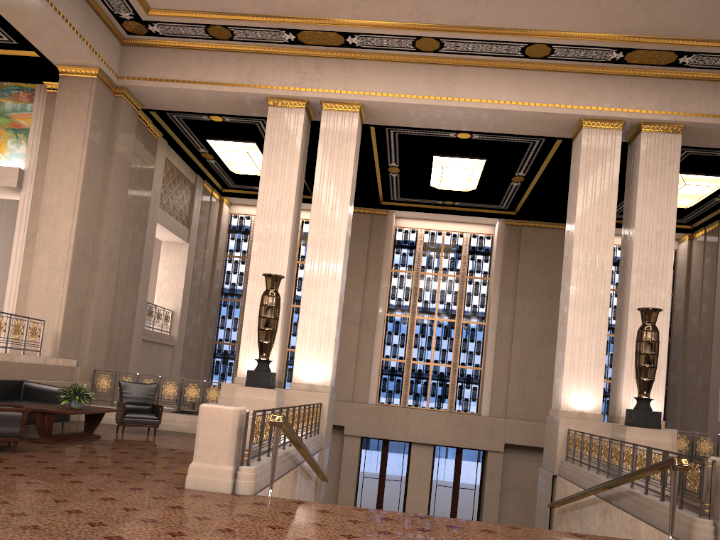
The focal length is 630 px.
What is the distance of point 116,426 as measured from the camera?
10.9 meters

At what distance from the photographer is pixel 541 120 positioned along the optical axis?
11931 mm

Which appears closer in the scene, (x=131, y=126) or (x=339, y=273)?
(x=339, y=273)

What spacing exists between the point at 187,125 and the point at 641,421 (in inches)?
432

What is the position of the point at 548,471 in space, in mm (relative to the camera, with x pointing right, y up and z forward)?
(3303, -3518, 10628)

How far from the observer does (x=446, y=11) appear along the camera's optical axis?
1068 centimetres

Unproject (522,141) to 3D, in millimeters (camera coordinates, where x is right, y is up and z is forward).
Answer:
(3363, 2625, 13293)

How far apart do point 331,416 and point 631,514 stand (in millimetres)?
5797

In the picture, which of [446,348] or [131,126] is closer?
[131,126]

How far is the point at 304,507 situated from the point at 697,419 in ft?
46.5

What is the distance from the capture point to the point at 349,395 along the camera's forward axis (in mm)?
17589

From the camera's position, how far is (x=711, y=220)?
54.3ft

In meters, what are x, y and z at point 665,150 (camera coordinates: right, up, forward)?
(5.44, 2.10, 11.45)

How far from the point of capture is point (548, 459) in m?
10.8

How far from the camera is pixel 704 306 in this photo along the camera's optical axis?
16531 mm

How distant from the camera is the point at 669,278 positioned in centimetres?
1101

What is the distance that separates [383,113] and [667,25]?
491 centimetres

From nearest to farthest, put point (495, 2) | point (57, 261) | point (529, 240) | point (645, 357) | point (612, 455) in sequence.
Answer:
1. point (612, 455)
2. point (645, 357)
3. point (495, 2)
4. point (57, 261)
5. point (529, 240)

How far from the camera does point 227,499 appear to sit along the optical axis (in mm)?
5384

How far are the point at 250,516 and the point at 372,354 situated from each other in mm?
13076

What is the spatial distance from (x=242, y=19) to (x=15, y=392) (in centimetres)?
722

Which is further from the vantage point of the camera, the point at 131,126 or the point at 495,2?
the point at 131,126

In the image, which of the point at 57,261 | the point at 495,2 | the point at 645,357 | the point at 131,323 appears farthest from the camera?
the point at 131,323
